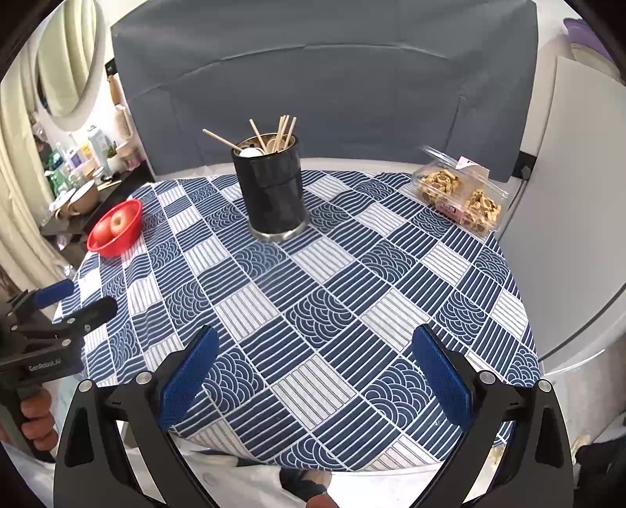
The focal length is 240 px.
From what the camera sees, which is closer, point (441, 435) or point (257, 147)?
point (441, 435)

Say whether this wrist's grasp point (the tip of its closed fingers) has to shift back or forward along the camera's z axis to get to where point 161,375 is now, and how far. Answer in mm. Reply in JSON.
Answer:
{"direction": "back", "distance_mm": 62}

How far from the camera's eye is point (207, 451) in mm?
199

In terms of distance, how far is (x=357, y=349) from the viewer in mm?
287

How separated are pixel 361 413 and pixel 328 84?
616 mm

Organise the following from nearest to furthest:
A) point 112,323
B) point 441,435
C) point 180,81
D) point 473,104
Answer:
point 441,435
point 112,323
point 473,104
point 180,81

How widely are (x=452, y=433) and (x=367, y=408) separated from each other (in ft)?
0.387

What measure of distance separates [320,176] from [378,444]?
541 millimetres

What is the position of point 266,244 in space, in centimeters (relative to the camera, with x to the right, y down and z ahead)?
(-8.1, -2.6, 41.7)

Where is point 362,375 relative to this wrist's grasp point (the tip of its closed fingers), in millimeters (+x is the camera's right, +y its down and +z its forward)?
(60, 104, 134)

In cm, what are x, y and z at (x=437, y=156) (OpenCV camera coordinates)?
(24.0, -19.8, 38.8)

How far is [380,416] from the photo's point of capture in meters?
0.227

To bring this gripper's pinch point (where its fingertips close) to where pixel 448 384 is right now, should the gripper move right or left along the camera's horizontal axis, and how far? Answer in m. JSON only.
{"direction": "right", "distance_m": 0.050}

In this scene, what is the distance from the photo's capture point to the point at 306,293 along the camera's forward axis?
34.7 centimetres

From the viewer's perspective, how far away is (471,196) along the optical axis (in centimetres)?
43.8

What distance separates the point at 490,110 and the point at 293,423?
75.0cm

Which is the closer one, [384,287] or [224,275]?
[384,287]

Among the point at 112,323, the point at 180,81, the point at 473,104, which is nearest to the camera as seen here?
the point at 112,323

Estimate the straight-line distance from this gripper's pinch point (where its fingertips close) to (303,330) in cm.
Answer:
18.9

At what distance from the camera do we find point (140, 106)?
484 millimetres

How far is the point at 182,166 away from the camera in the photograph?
0.663 metres

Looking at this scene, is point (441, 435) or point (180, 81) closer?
point (441, 435)

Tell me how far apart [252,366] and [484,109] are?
28.63 inches

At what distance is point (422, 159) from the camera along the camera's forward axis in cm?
55.3

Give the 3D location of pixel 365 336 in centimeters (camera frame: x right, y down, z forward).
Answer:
(6.9, 10.0, 29.8)

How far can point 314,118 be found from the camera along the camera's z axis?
20.45 inches

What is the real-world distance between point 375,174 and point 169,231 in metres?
0.502
